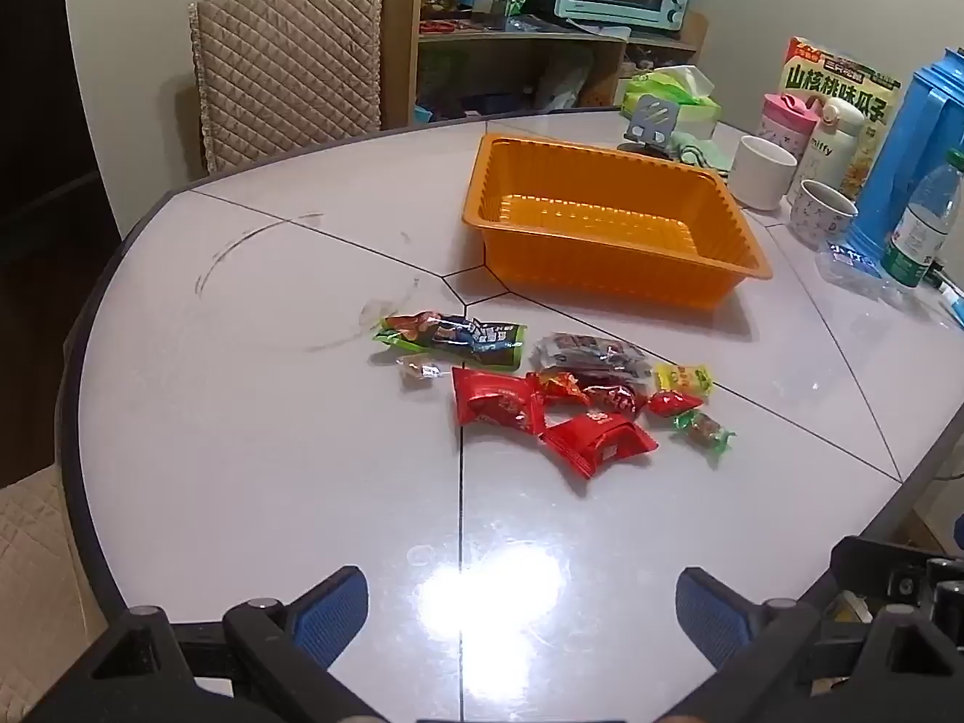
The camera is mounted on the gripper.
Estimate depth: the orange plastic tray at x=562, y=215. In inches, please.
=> 22.2 inches or so.
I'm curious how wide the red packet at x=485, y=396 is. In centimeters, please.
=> About 3.3 centimeters.
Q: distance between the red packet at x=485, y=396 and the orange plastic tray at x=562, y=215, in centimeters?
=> I get 31.2 centimeters.
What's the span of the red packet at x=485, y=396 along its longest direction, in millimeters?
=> It's 62 millimeters long.
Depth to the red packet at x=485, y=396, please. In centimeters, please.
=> Roughly 35.3 centimeters.
